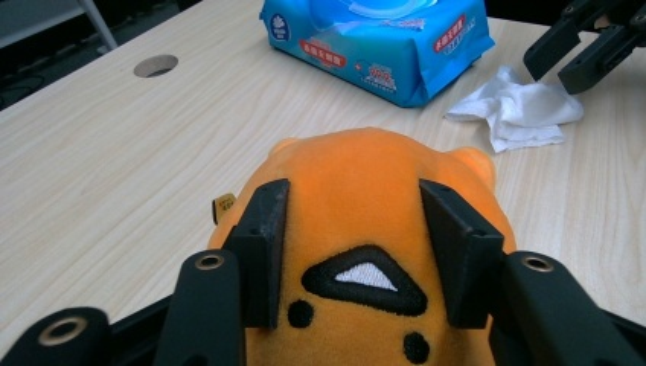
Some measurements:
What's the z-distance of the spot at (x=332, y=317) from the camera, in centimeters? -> Roughly 8.1 cm.
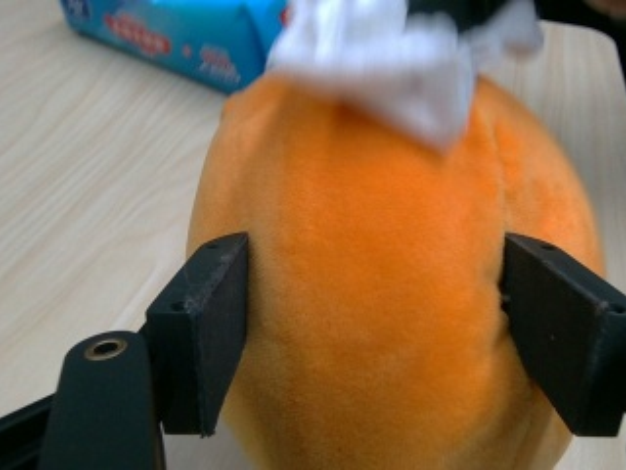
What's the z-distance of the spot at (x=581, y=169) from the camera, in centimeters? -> Roughly 23.6 cm.
